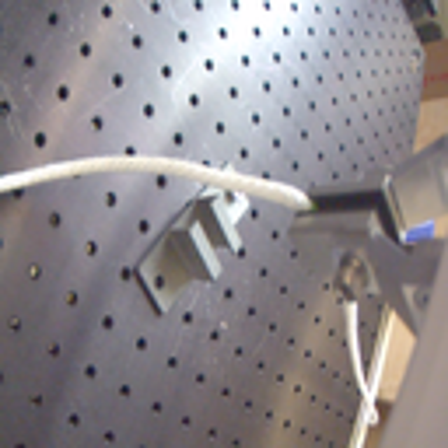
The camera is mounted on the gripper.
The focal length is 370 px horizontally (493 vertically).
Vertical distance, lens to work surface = 21 centimetres
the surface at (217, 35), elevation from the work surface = 0 centimetres
